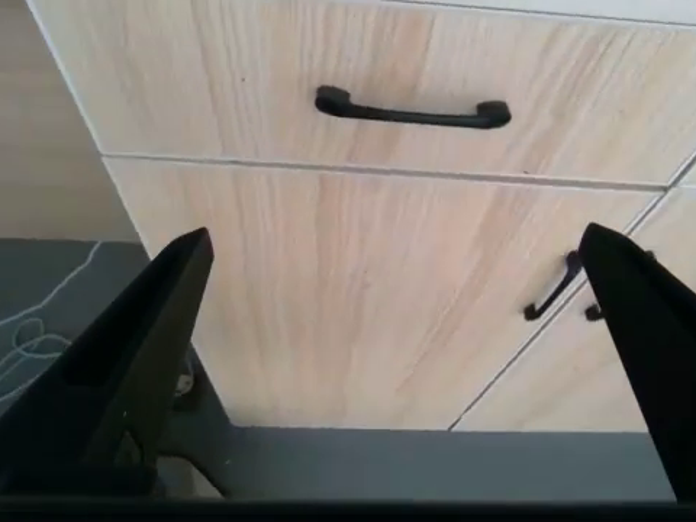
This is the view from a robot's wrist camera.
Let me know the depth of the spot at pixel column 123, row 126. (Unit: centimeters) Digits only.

33.4

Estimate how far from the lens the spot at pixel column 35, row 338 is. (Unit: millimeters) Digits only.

1174

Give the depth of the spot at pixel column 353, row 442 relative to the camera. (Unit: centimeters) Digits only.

104.7

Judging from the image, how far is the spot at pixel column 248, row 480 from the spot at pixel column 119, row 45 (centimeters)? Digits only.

94.2

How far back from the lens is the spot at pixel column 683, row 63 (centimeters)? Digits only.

31.4

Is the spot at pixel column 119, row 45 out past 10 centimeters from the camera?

Yes.

